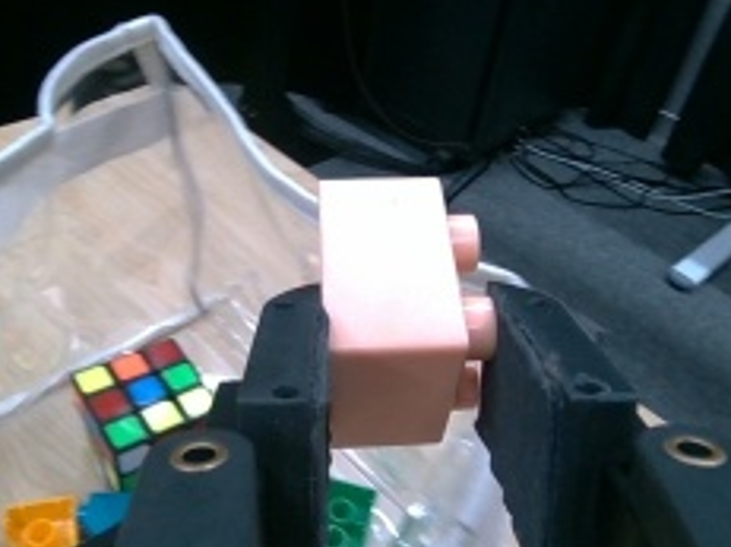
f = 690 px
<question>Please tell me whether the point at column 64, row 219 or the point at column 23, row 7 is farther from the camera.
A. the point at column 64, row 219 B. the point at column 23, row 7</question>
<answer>B</answer>
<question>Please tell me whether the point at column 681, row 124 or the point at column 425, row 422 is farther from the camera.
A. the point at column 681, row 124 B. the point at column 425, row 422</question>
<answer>A</answer>
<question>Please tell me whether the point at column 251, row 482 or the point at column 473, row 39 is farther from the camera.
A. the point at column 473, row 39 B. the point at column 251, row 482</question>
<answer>A</answer>
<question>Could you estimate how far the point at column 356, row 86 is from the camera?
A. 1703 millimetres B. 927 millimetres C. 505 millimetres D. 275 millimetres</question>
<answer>A</answer>
